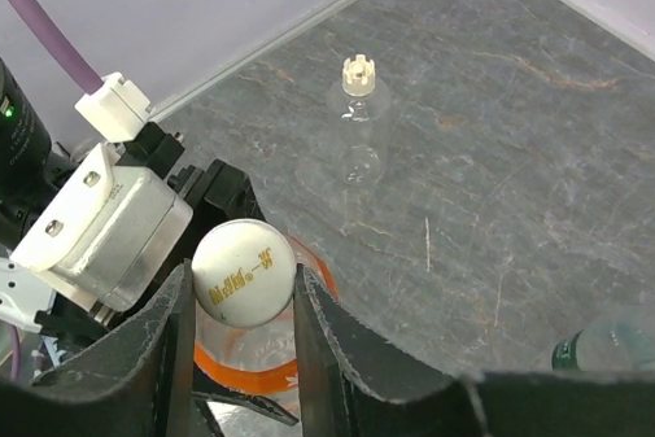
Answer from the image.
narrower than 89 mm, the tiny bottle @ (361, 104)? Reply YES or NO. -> YES
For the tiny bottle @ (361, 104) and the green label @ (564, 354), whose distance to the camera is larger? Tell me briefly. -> The tiny bottle lies farther out.
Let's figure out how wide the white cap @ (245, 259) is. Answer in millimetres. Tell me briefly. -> The white cap @ (245, 259): about 28 mm.
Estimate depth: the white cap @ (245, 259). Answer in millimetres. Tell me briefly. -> Roughly 141 mm.
